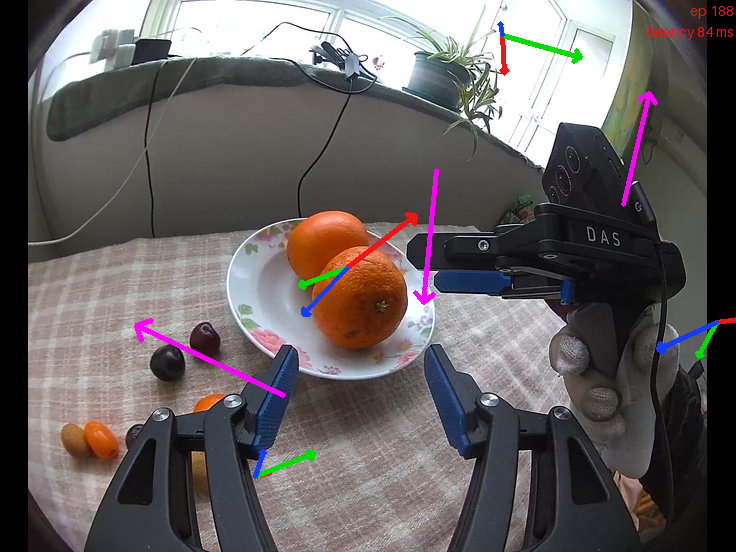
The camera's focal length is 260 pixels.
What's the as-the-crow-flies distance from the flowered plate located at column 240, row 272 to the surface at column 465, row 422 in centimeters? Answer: 18.8cm.
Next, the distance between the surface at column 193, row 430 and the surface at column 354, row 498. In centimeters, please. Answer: 11.9cm.
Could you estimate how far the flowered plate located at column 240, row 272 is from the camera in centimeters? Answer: 19.4cm.
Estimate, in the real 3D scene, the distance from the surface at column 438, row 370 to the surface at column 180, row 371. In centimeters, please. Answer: 15.9cm.
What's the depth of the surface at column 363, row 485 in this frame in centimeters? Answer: 13.1cm.
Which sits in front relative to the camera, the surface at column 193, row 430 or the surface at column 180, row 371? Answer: The surface at column 193, row 430.
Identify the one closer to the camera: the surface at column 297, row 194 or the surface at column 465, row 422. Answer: The surface at column 465, row 422.
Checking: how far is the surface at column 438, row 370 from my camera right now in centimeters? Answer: 9.8cm.
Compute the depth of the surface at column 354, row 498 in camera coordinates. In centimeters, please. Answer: 12.3cm.
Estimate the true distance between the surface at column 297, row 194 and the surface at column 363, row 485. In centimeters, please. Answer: 39.0cm.
